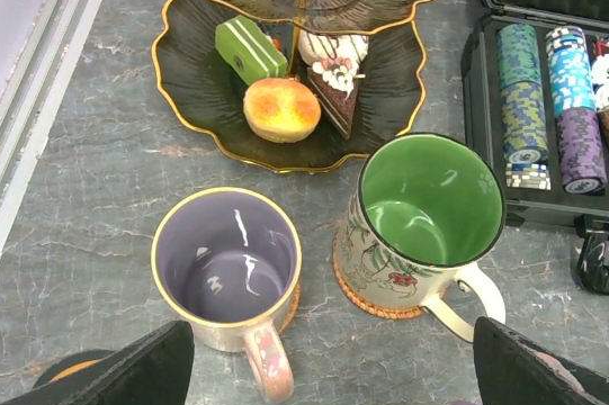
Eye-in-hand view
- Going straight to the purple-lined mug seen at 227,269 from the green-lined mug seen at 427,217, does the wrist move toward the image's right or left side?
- left
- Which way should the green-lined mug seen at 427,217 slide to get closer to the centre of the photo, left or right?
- left
